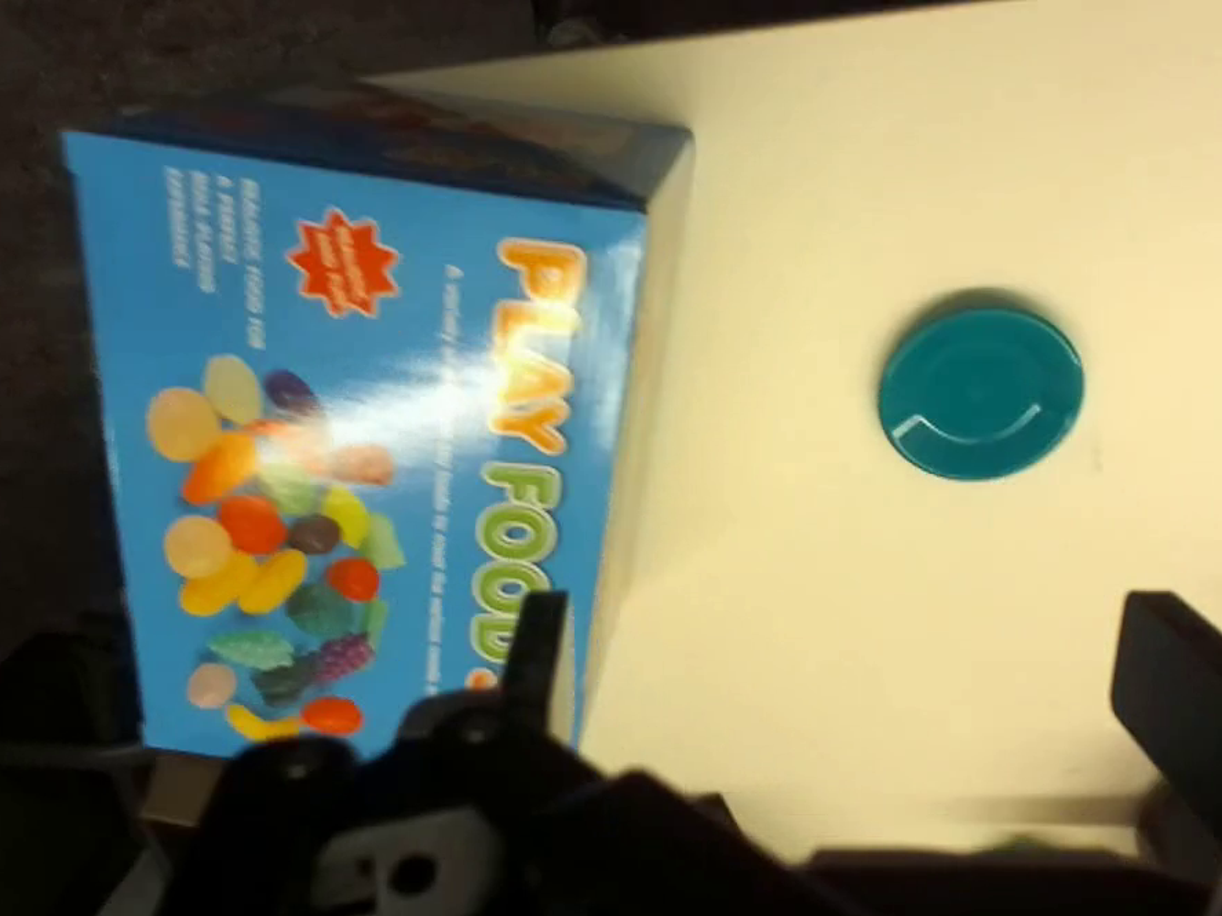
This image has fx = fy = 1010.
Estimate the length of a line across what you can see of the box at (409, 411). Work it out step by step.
Real span ≈ 21.0 cm
Endpoints: (108, 449), (627, 385)
Span in the image = √((627 − 108)² + (449 − 385)²) = 523 px
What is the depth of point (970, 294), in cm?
50.2
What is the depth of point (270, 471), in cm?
40.6
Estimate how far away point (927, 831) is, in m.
0.679
